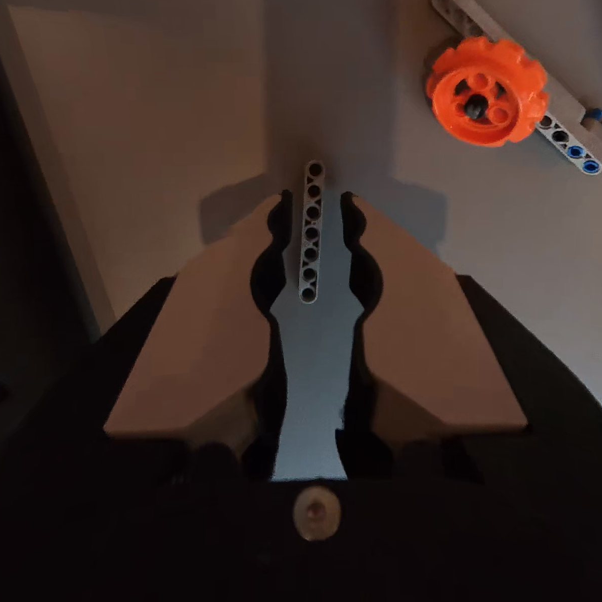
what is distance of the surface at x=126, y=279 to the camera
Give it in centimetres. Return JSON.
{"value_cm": 16.9}
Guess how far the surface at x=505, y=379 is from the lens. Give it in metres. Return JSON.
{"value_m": 0.073}
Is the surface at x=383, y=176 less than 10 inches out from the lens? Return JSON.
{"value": true}
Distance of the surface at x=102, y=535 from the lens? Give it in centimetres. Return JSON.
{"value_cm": 5.6}
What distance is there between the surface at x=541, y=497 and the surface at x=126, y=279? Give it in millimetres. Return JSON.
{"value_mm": 155}
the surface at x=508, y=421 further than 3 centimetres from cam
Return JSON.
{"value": true}
